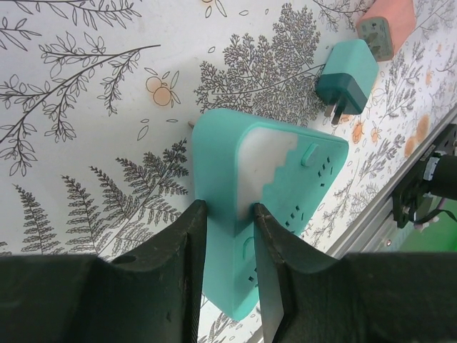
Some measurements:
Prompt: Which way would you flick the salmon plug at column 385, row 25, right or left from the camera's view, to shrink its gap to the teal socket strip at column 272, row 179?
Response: left

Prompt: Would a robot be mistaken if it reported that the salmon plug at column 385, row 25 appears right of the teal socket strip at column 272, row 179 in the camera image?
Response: no

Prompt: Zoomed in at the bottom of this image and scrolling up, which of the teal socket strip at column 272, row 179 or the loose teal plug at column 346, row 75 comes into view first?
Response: the teal socket strip

